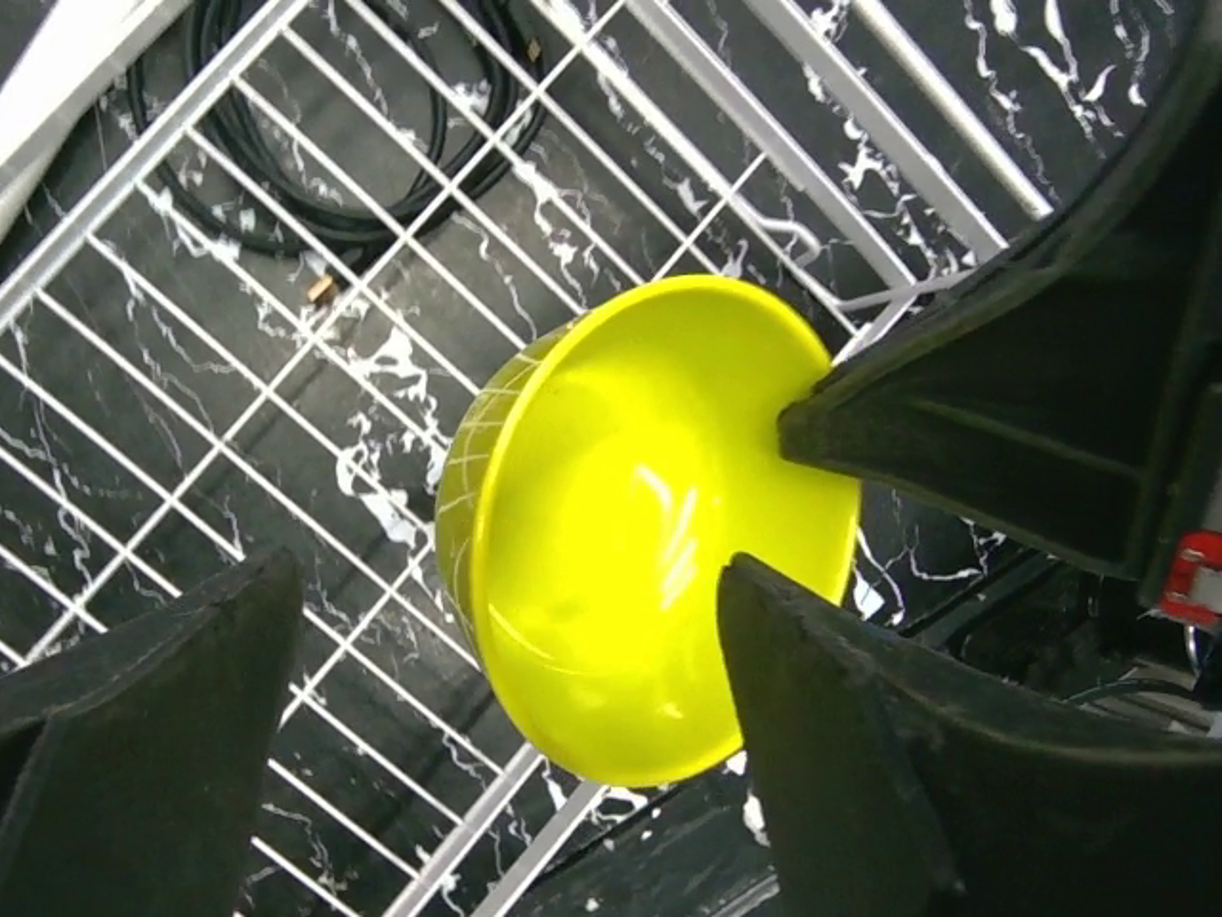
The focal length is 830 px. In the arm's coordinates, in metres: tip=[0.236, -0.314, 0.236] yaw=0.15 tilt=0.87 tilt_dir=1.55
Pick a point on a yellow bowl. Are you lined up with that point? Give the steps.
Yellow bowl: pixel (621, 478)
Spot straight below the gripper: (503, 562)
Offset right in the picture ~ 0.045 m
Offset up in the picture ~ 0.012 m
Picture right, in the arm's axes = (cos(yaw), sin(yaw)) = (cos(0.15), sin(0.15)) = (0.989, 0.149)
Picture up, in the arm's axes = (-sin(yaw), cos(yaw)) = (-0.149, 0.989)
Move = offset right * picture right + offset up * picture up = 0.045 * (0.989, 0.149) + 0.012 * (-0.149, 0.989) = (0.043, 0.019) m
Goal = tip + move = (0.236, -0.314) + (0.043, 0.019) = (0.279, -0.295) m
Length of the move = sqrt(0.043**2 + 0.019**2) = 0.047 m
Lined up (within 0.02 m)? 0.047 >= 0.02, so no
